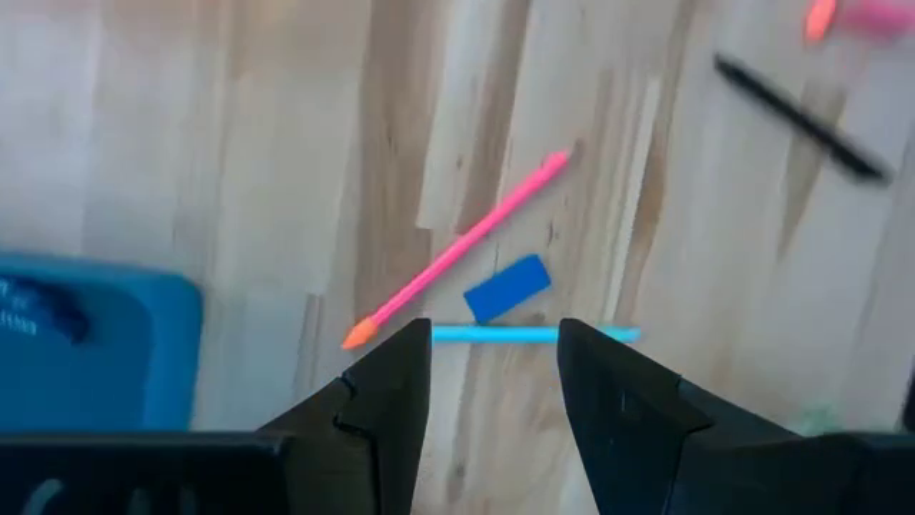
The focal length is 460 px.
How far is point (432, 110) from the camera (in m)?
0.268
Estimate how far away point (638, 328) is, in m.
0.298
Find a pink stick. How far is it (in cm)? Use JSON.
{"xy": [458, 256], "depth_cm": 27.7}
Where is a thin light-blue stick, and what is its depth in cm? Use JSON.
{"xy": [532, 334], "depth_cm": 28.5}
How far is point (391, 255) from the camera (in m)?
0.274
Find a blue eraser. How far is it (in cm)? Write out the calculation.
Position in the image: (509, 288)
Edges: (471, 311), (545, 266)
Apparent size = √((545 - 471)² + (311 - 266)²) = 87 px
Real size ≈ 5.2 cm
Depth = focal length × real size / apparent size = 460 × 5.2 / 87 = 27.5 cm
